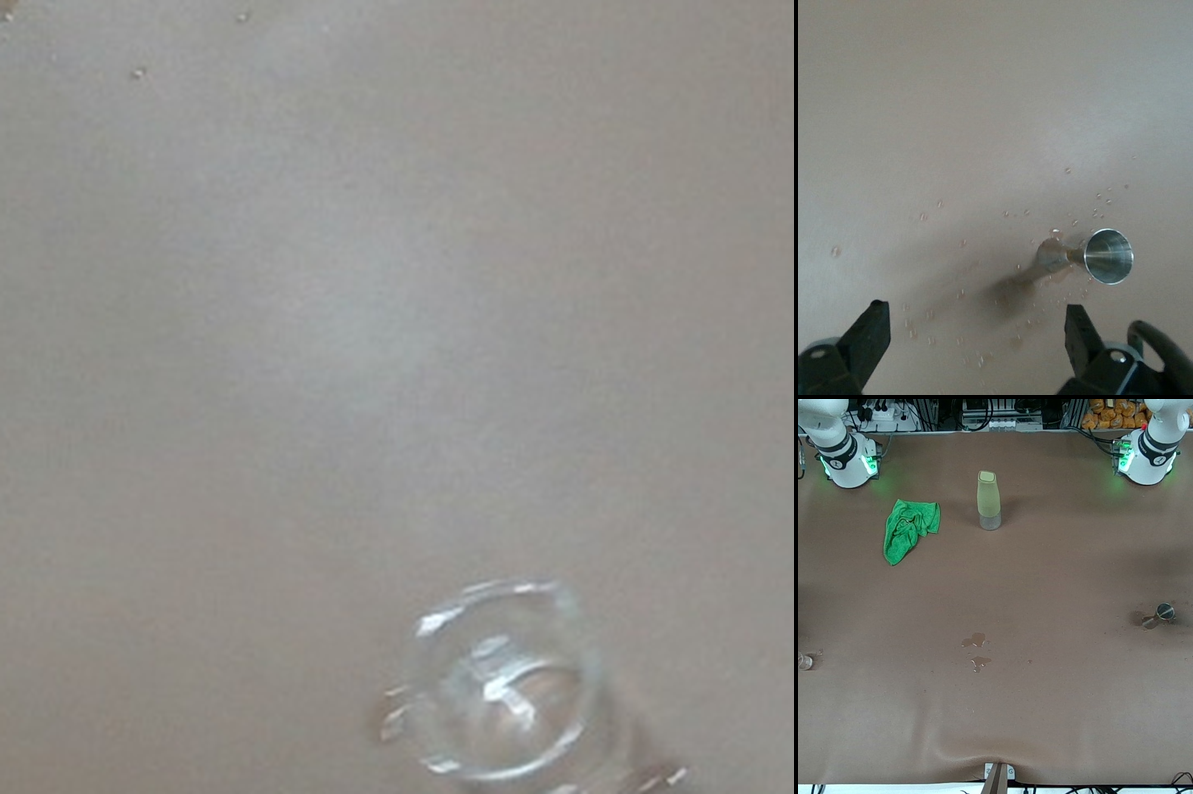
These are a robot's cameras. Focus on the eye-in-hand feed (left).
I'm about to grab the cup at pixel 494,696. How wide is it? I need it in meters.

0.077 m

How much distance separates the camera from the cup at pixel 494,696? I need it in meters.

0.349 m

